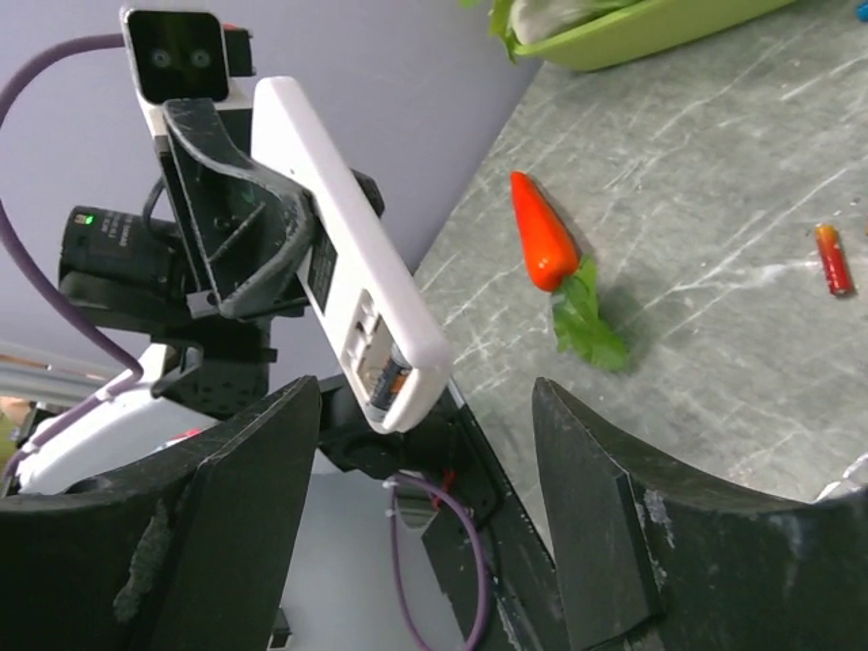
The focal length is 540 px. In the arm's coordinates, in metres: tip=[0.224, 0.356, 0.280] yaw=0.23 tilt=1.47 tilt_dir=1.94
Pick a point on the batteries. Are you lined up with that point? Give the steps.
Batteries: at (830, 259)
Going straight down, the gripper lands at: (424, 388)
Offset right in the picture ≈ 0.048 m
Offset up in the picture ≈ 0.131 m
Picture right, in the arm's axes = (cos(yaw), sin(yaw)) = (cos(0.23), sin(0.23)) = (0.974, 0.228)
Picture up, in the arm's axes = (-sin(yaw), cos(yaw)) = (-0.228, 0.974)
Move = offset right × picture right + offset up × picture up = 0.048 × (0.974, 0.228) + 0.131 × (-0.228, 0.974) = (0.017, 0.139) m
Goal = tip + move = (0.224, 0.356) + (0.017, 0.139) = (0.241, 0.495) m
Length of the move = √(0.017² + 0.139²) = 0.140 m
Lined up (within 0.02 m)? 0.140 ≥ 0.02, so no
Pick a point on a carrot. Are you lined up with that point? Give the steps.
Carrot: at (543, 235)
Going straight down, the gripper lands at: (424, 388)
Offset right in the picture ≈ -0.137 m (as if seen from straight overhead; perspective puts the point's pixel right of the landing spot)
Offset up in the picture ≈ 0.251 m
Picture right, in the arm's axes = (cos(yaw), sin(yaw)) = (cos(0.23), sin(0.23)) = (0.974, 0.228)
Picture up, in the arm's axes = (-sin(yaw), cos(yaw)) = (-0.228, 0.974)
Move = offset right × picture right + offset up × picture up = -0.137 × (0.974, 0.228) + 0.251 × (-0.228, 0.974) = (-0.191, 0.213) m
Goal = tip + move = (0.224, 0.356) + (-0.191, 0.213) = (0.033, 0.569) m
Length of the move = √((-0.191)² + 0.213²) = 0.286 m
Lined up (within 0.02 m)? 0.286 ≥ 0.02, so no
